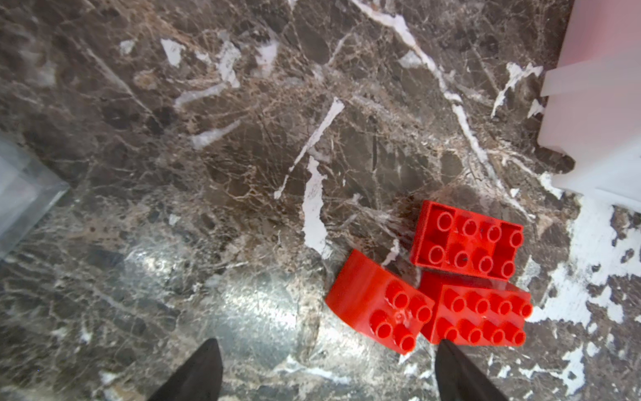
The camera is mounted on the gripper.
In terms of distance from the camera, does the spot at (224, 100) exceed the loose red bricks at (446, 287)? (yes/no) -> no
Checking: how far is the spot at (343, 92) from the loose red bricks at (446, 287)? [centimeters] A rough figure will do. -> Straight line: 11 centimeters.
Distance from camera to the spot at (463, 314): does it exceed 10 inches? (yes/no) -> no
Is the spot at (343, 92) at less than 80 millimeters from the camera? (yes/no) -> no
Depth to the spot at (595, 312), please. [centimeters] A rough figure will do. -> The spot at (595, 312) sits about 21 centimeters away.
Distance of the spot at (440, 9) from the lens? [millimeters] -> About 144 millimeters.
